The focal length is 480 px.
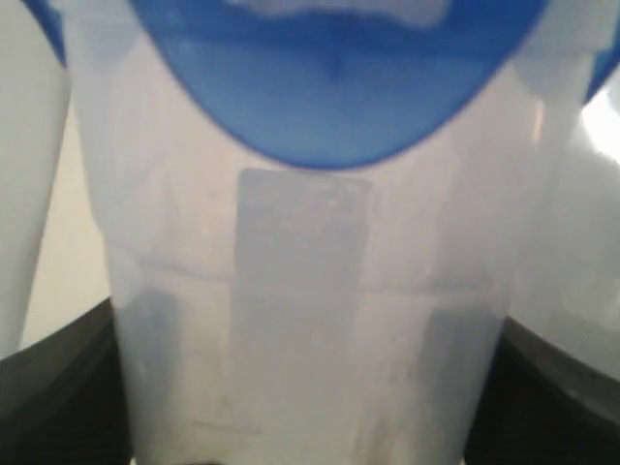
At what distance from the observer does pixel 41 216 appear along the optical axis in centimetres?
41.9

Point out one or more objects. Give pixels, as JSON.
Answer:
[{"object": "container", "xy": [310, 320]}, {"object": "lid", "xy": [329, 97]}]

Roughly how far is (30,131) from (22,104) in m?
0.02

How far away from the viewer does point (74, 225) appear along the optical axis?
0.39 m

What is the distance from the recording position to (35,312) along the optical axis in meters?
0.41

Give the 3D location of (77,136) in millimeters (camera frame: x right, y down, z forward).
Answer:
(-202, -65, 420)

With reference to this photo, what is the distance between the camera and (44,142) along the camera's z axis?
1.395ft

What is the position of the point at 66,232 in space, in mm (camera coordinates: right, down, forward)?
(-199, 17, 397)

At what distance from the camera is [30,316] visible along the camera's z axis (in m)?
0.41

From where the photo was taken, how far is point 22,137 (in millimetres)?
413

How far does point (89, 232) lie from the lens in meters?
0.37

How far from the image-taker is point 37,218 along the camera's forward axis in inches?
16.43
